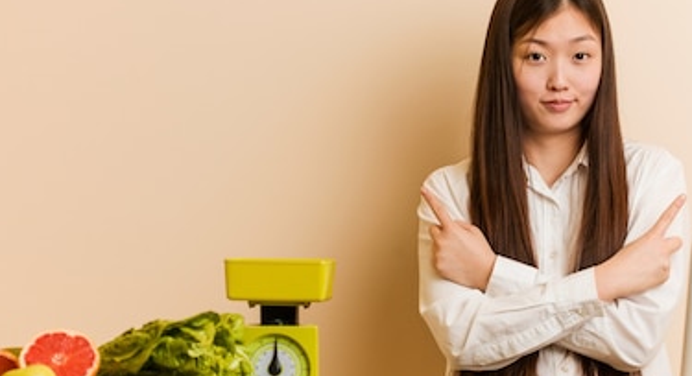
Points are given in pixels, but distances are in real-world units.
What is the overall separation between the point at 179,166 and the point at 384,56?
1.80ft

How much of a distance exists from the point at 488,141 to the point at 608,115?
26 centimetres

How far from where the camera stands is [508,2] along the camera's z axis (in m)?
3.13

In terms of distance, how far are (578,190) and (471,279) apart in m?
0.36

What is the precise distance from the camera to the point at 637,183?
3082 mm

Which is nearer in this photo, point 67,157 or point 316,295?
point 316,295

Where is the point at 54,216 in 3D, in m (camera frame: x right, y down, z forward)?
(-0.68, 0.07, 3.51)

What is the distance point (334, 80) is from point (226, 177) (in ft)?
1.13

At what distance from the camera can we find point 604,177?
3.06 metres

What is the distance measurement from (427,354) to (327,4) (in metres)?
0.87

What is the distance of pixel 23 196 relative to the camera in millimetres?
3512

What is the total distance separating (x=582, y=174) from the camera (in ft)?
10.3

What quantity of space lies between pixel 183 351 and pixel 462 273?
894 mm

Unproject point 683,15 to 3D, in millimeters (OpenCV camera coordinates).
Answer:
(808, -413, 3482)

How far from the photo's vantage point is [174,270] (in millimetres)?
3507

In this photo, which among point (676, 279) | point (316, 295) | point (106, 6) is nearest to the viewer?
point (316, 295)

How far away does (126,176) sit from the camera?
3.50 meters

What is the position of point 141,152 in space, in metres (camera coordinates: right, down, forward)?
(-0.48, -0.09, 3.50)

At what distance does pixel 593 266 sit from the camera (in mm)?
2977

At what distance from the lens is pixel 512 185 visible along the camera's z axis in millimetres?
3081

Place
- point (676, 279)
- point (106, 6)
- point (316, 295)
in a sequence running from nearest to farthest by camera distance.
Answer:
point (316, 295), point (676, 279), point (106, 6)

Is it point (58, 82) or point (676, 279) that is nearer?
point (676, 279)
